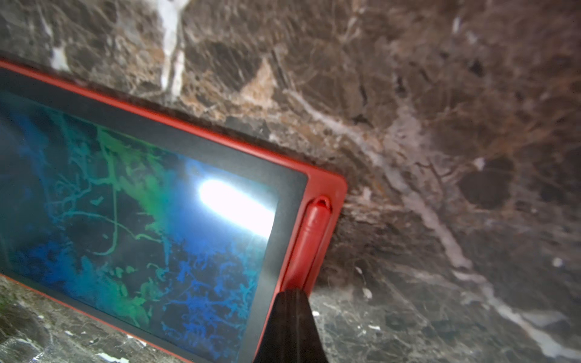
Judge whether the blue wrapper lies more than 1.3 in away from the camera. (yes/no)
I can't spot any blue wrapper.
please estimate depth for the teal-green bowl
The camera can't see the teal-green bowl from here.
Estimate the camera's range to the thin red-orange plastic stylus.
3.3 in
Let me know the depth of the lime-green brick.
I don't see the lime-green brick anywhere in the frame.
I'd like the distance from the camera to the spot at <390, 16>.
2.4 in
